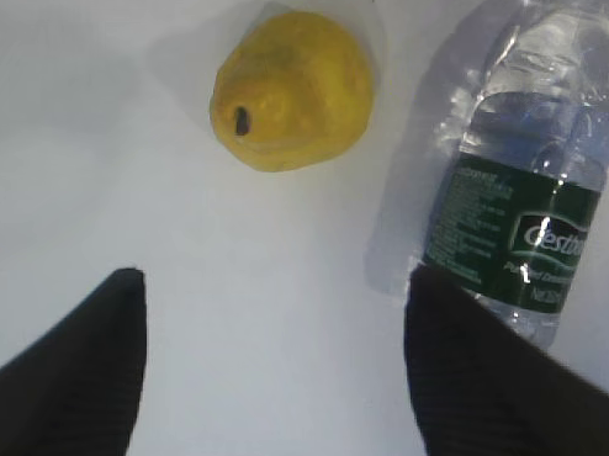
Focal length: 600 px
Q: Are the gripper's fingertips right or left of the bottle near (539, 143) from this viewpoint?
A: Left.
Q: left or right: which way does the bottle go to reach the yellow pear?
A: Left.
Q: Does a forward translation of 2.4 inches carry the gripper's fingertips past the point level with the bottle?
A: No.
Q: fingertips past the yellow pear after moving the gripper 10 inches forward?
A: Yes.
